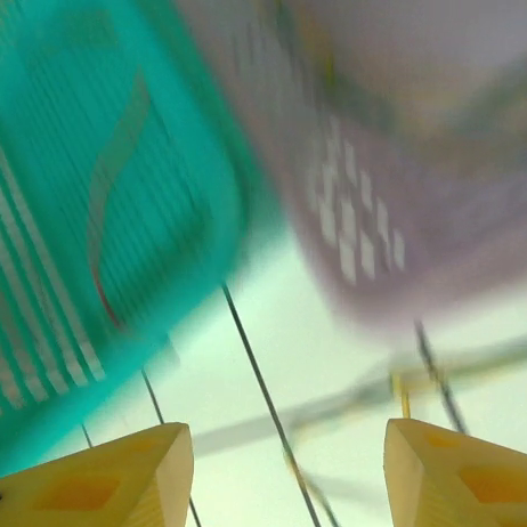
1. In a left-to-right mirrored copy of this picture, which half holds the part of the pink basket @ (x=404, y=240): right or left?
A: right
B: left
B
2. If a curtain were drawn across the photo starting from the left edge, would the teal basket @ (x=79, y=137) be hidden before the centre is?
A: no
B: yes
B
